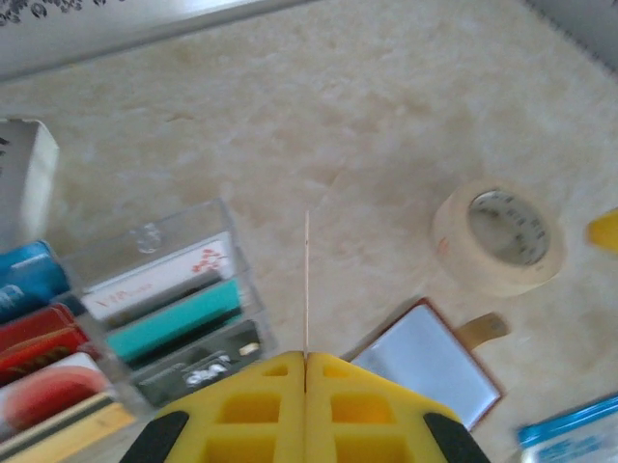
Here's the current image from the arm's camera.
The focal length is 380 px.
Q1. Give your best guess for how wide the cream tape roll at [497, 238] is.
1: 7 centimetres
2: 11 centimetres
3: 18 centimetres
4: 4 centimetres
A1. 2

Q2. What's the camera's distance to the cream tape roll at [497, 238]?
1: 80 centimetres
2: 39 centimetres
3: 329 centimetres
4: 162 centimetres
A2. 2

